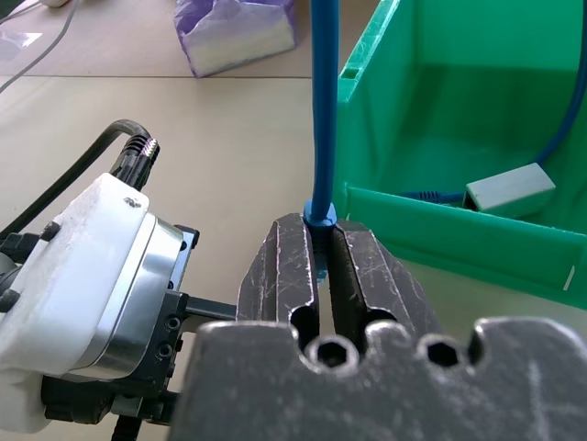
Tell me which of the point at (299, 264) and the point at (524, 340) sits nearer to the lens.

The point at (524, 340), I think.

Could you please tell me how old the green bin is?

Can't tell from the photo.

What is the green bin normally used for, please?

Storing or sorting items.

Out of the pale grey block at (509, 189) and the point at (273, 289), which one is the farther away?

It's the pale grey block at (509, 189).

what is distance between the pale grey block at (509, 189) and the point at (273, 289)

roughly 0.158 meters

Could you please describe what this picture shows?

A dark, scuffed gripper holds a blue cable above a pale table, with a green plastic bin to the right, a white and black device to the left and a purple plastic package behind.

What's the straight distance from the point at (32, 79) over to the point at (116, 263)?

Best guess: 0.465 meters.

